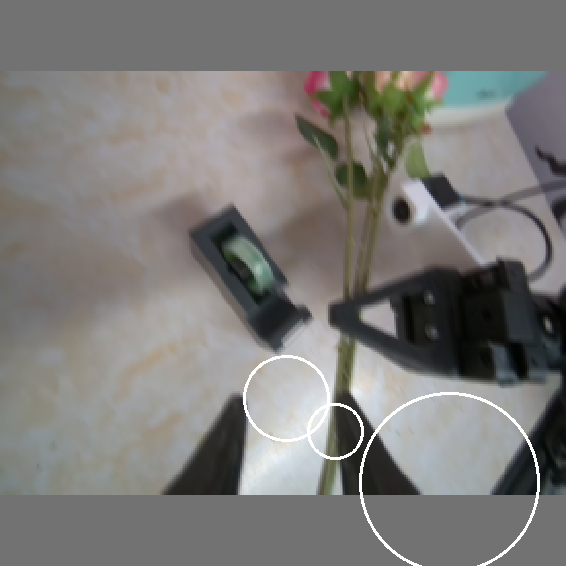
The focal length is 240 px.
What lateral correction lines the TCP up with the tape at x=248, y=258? Just about 30 millimetres to the left.
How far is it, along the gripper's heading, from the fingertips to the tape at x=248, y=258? About 106 millimetres, forward only.
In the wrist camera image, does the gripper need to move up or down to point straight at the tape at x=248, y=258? Should be up.
